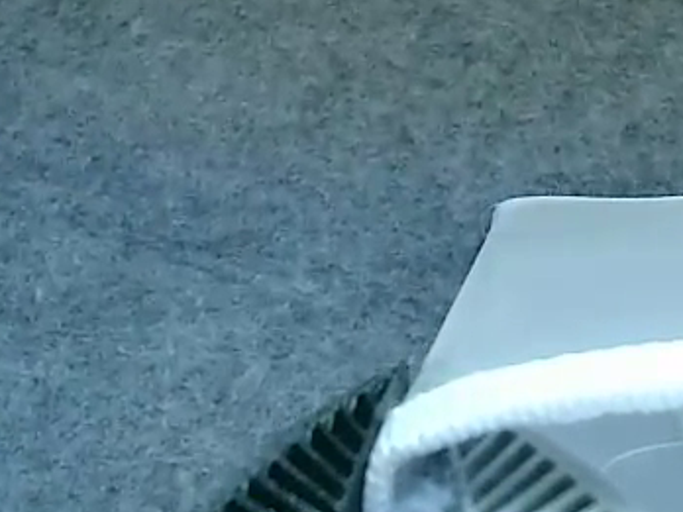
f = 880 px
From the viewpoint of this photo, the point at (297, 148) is 33.4 cm away.
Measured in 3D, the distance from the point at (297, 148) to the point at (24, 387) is 12.5 cm.
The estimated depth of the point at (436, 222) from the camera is 31.9 cm.
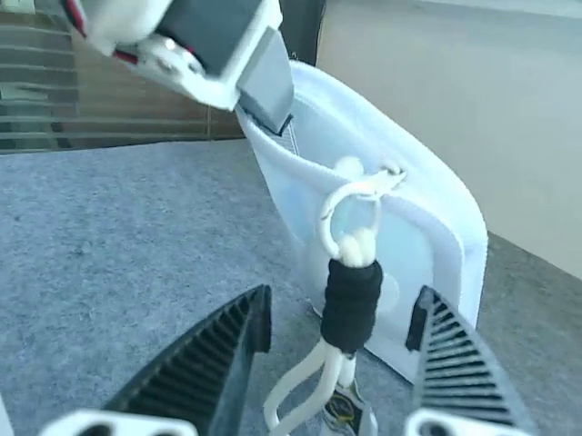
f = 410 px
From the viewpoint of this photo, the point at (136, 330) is 28.0 cm away.
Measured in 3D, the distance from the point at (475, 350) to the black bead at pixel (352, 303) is 4.5 cm.
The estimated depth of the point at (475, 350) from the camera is 9.6 cm.
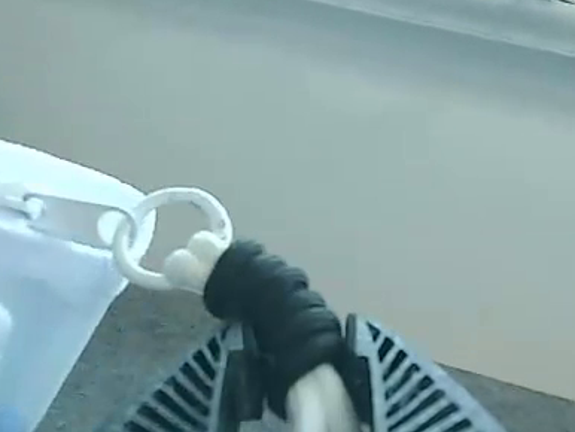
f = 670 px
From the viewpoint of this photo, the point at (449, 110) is 44.9 cm away.
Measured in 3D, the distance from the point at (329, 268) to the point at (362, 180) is 7.1 cm.
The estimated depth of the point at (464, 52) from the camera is 43.7 cm.
